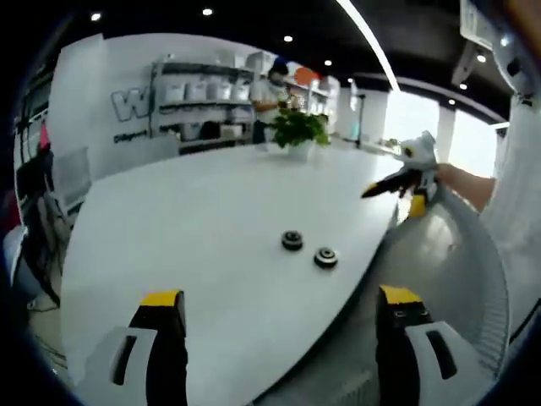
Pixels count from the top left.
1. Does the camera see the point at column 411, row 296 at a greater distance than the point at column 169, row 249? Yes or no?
no
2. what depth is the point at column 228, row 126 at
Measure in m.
around 2.48 m
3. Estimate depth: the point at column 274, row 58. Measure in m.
around 2.69 m
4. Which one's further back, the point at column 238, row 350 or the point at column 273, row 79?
the point at column 273, row 79
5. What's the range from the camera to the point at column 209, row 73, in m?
around 2.01 m
